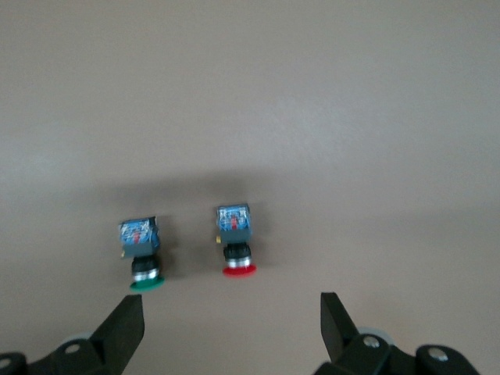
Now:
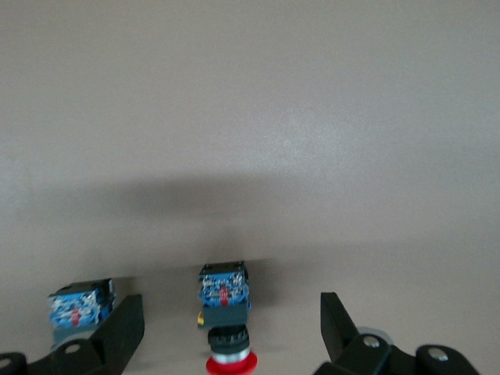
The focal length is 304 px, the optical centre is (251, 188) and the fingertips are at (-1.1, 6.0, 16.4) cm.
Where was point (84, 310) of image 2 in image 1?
[142, 233]
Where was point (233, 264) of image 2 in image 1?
[240, 204]
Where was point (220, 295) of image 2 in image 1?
[231, 222]
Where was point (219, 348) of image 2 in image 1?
[230, 258]
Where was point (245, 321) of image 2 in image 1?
[248, 240]
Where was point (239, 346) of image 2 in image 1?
[244, 257]
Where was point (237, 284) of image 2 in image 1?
[242, 215]
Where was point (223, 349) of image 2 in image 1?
[233, 259]
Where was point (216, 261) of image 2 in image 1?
[228, 203]
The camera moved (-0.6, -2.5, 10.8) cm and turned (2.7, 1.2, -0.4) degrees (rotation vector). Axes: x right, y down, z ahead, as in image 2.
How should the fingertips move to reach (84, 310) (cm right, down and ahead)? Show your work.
Same point in image 1: (142, 233)
Lens distortion: small
Corrected for the turn = (142, 233) rotated by (-2.7, -1.2, 0.4) degrees = (133, 247)
Shift in y = 247 - 310 = -63 px
Pixels from centre = 247 - 188 = 59 px
Depth = (focal length × move down - pixels from centre × move ahead) / shift = (304 × (-2.5) - 59 × 10.8) / (-63) = (-760 - 637.2) / (-63) = -1397.2 / (-63) = 22.2 cm
Right of the camera ≈ -12.4 cm
Down from the camera ≈ 9.0 cm
Offset = (right, down, depth) - fingertips = (-12.4, 9.0, 22.2) - (-1.1, 6.0, 16.4) = (-11.3, 3.0, 5.8) cm
Would the fingertips close on that exact spot? no
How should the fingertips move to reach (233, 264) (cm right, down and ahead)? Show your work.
Same point in image 1: (240, 204)
Lens distortion: small
Corrected for the turn = (240, 204) rotated by (-2.7, -1.2, 0.4) degrees = (233, 218)
Shift in y = 218 - 264 = -46 px
Pixels from centre = 218 - 188 = 30 px
Depth = (focal length × move down - pixels from centre × move ahead) / shift = (304 × (-2.5) - 30 × 10.8) / (-46) = (-760 - 324) / (-46) = -1084 / (-46) = 23.6 cm
Right of the camera = (x - centre x) × depth / focal length = (233 - 251) × 23.6 / 304 = -1.4 cm
Down from the camera = (y - centre y) × depth / focal length = (264 - 188) × 23.6 / 304 = 5.9 cm
Offset = (right, down, depth) - fingertips = (-1.4, 5.9, 23.6) - (-1.1, 6.0, 16.4) = (-0.3, -0.1, 7.2) cm
Would the fingertips close on that exact spot? no
